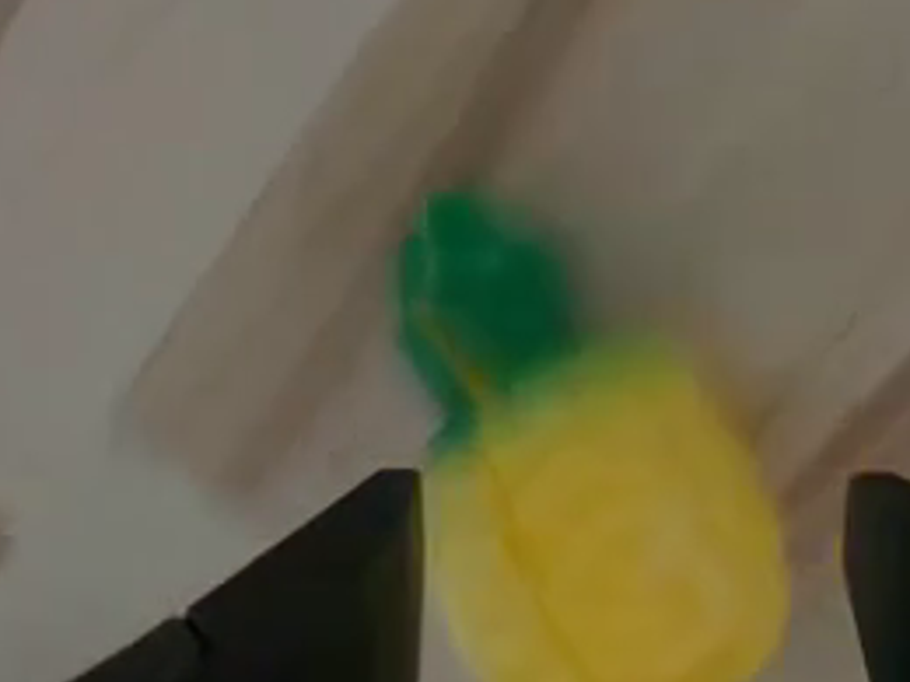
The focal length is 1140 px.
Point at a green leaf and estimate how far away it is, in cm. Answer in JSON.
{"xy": [488, 299], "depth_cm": 15.1}
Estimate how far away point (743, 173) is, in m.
0.169
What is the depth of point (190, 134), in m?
0.172
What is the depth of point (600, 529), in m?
0.141
